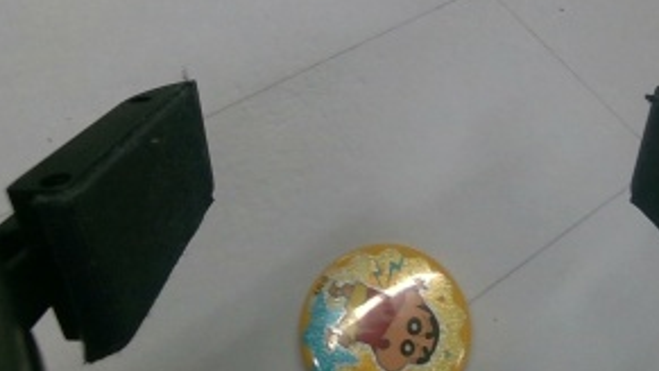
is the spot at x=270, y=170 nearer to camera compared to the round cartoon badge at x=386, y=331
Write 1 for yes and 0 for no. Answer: 0
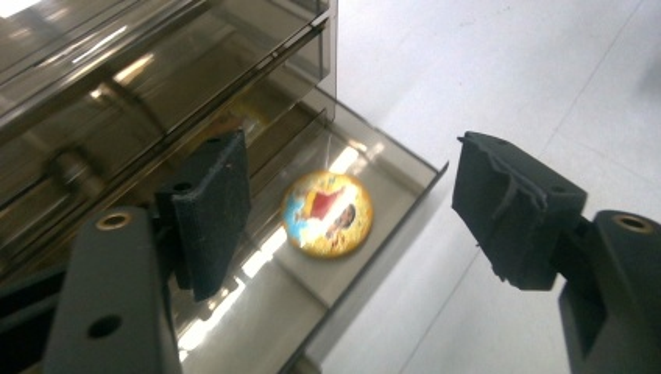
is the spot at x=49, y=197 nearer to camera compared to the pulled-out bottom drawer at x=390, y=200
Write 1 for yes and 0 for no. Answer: 1
